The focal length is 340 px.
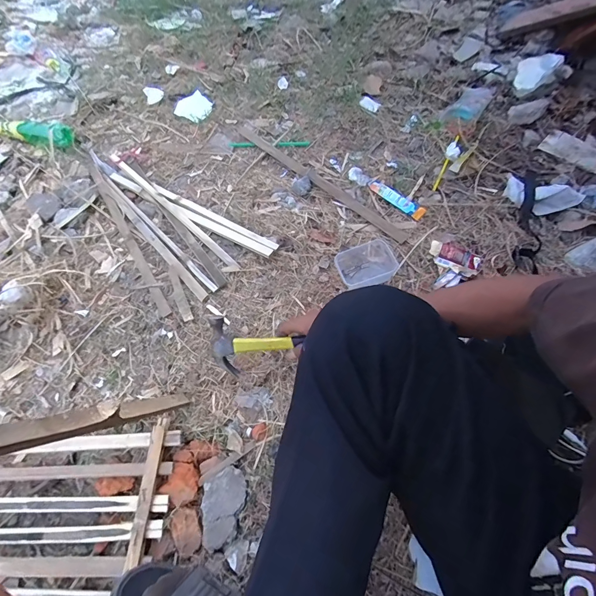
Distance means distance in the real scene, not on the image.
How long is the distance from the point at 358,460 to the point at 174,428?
35.1 cm

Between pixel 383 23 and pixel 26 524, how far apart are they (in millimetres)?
1642

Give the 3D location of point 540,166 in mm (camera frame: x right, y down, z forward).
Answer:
(600, -325, 846)

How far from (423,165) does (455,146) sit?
3.09 inches

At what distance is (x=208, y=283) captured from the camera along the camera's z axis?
0.675 meters

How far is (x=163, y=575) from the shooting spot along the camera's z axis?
429mm

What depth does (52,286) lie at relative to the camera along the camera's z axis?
66.9 cm

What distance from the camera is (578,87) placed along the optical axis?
3.060ft

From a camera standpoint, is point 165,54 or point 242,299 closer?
point 242,299

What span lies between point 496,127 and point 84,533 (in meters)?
1.180

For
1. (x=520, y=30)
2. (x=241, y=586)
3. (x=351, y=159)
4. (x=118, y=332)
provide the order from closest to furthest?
(x=241, y=586) < (x=118, y=332) < (x=351, y=159) < (x=520, y=30)

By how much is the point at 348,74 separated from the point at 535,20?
0.586 metres

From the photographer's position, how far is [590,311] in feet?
0.981

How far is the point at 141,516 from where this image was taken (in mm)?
467

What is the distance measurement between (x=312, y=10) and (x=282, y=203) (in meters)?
0.944

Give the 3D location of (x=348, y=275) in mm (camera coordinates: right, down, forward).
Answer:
(101, -46, 684)

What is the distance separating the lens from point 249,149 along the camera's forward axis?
871 millimetres

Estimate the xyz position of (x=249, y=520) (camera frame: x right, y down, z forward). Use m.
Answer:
(-0.068, 0.315, 0.486)

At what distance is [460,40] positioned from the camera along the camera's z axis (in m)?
1.084

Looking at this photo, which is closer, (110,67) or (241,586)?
(241,586)

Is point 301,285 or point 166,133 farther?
point 166,133

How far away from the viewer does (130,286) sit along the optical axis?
69.2 centimetres

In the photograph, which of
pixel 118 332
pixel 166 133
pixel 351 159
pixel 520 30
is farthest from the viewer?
pixel 520 30
